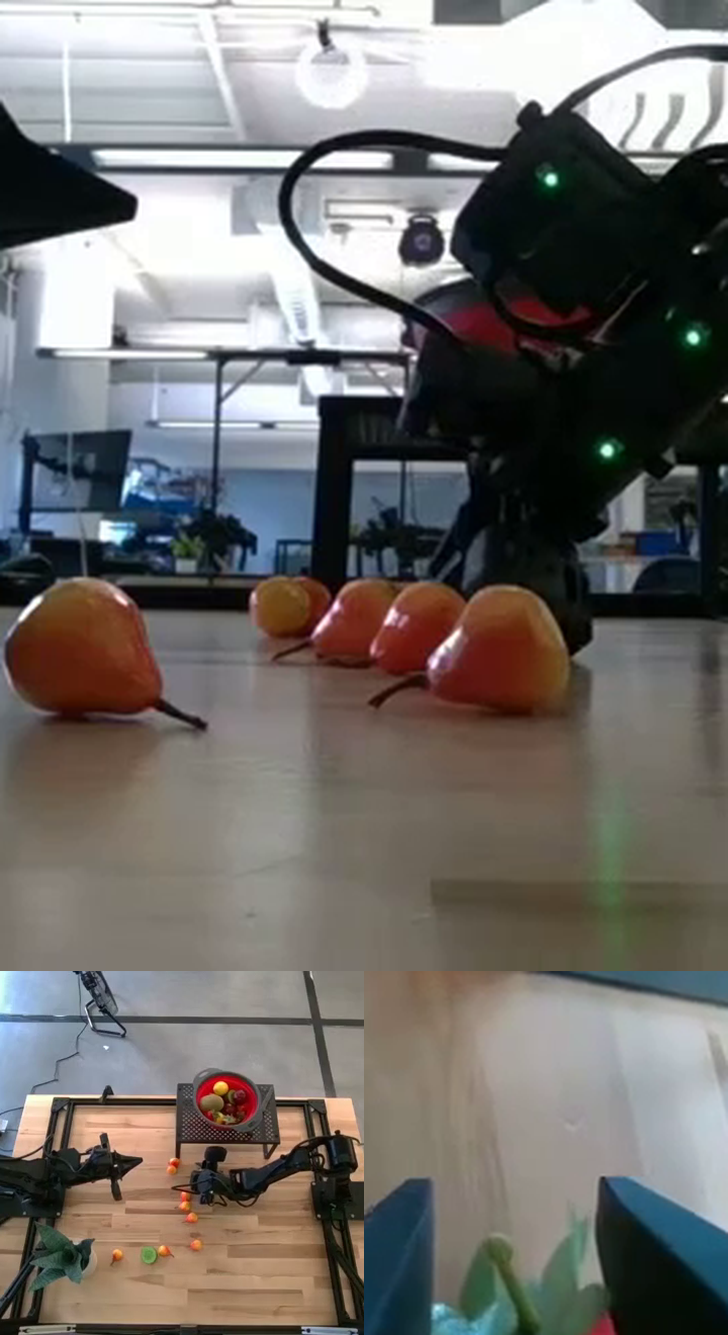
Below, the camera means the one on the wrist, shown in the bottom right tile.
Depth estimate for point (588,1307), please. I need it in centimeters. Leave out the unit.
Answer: 11.0
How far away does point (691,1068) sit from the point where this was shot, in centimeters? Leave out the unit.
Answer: 18.4
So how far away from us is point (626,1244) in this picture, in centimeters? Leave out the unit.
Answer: 9.5
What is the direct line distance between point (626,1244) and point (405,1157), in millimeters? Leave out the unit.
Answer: 37
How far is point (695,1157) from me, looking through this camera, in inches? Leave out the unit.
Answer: 7.0
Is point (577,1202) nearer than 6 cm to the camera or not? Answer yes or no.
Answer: No.
